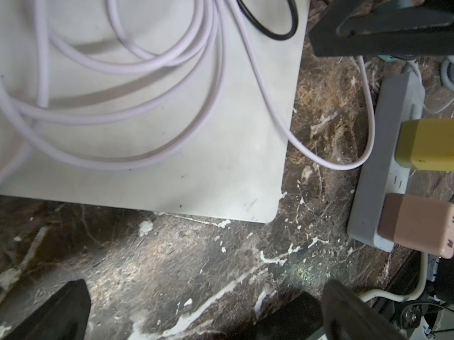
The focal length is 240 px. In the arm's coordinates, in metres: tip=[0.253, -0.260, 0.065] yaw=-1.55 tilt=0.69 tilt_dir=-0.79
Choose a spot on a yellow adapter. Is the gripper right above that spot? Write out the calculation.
Yellow adapter: pixel (434, 143)
Where the gripper would land: (155, 247)
Error right in the picture ≈ 0.235 m
Error up in the picture ≈ 0.061 m
Picture right, in the arm's axes = (cos(yaw), sin(yaw)) = (cos(-1.55), sin(-1.55)) = (0.021, -1.000)
Picture up, in the arm's axes = (-sin(yaw), cos(yaw)) = (1.000, 0.021)
Move = error right * picture right + error up * picture up = 0.235 * (0.021, -1.000) + 0.061 * (1.000, 0.021) = (0.066, -0.234) m
Target = tip + move = (0.253, -0.260) + (0.066, -0.234) = (0.319, -0.494) m
Distance to move = sqrt(0.066^2 + (-0.234)^2) = 0.243 m
Lined up (within 0.02 m)? 0.243 >= 0.02, so no
